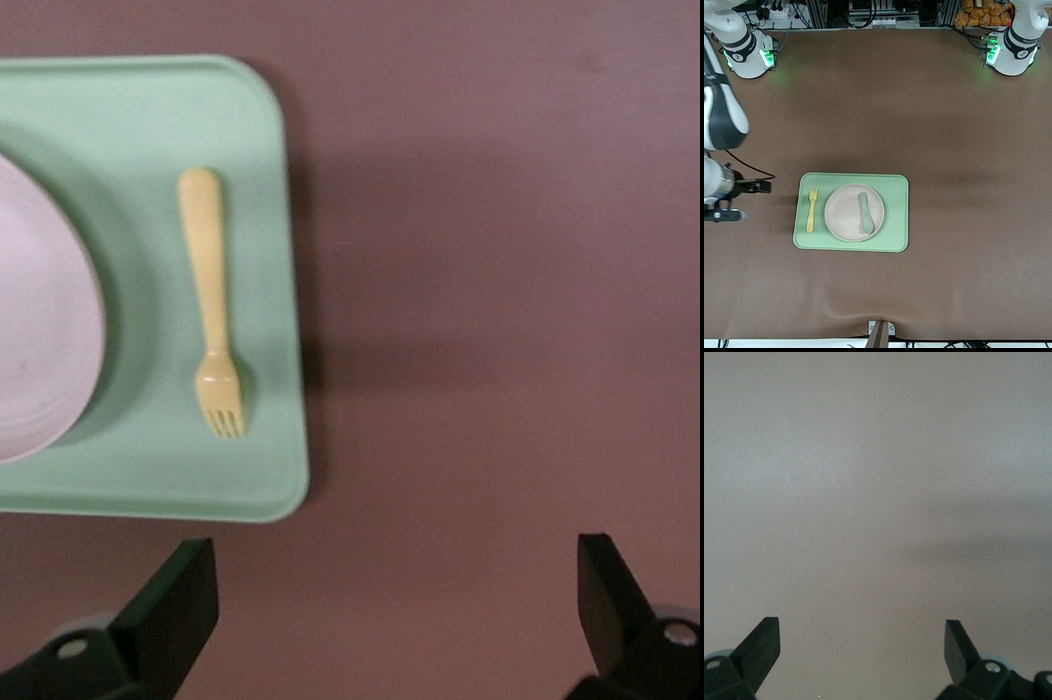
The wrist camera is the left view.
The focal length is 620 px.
<question>What is the up/down distance the TCP must travel in the tool frame to align with the plate at (5, 335)? Round it.</question>
<answer>Shift 0.03 meters up to line up.</answer>
<question>which way to nudge the arm for the plate at (5, 335), left or right</question>
<answer>Left, no doubt.</answer>
<question>Is the fork at (212, 304) less than 0.1 meters away from the gripper tips or not? Answer yes or no.</question>
<answer>No.</answer>
<question>Up or down from the gripper's aim in the wrist cam: how far to the tray at (259, 127)? Round it.</question>
<answer>0.14 meters up in the tool frame.</answer>
<question>In gripper-forward terms, how far away is the tray at (259, 127) from the tips? Round it.</question>
<answer>The tray at (259, 127) is 0.17 meters ahead.</answer>
<question>How far ahead of the fingertips is the plate at (5, 335), measured along the gripper's pointing direction? Round it.</question>
<answer>About 0.20 meters, forward only.</answer>
